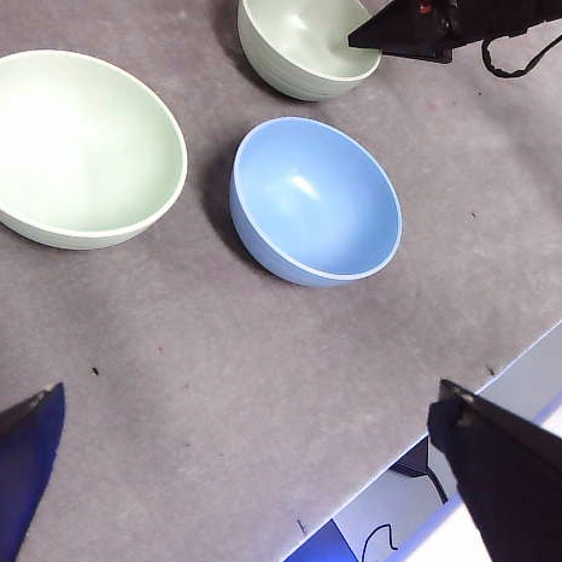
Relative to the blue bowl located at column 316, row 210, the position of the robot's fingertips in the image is lower.
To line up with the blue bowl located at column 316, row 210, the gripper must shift right.
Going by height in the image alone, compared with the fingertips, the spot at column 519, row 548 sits lower.
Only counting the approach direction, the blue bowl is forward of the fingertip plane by 34.0 centimetres.
